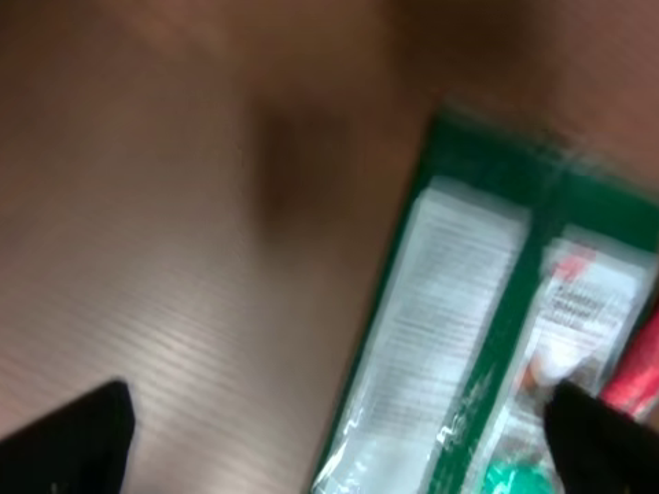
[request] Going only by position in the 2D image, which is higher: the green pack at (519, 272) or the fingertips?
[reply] the green pack at (519, 272)
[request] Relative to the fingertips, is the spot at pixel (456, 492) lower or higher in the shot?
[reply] lower
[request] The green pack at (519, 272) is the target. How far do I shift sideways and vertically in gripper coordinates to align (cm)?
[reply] right: 8.7, down: 3.1
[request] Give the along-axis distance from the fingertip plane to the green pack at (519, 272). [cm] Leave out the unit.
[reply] 11.3
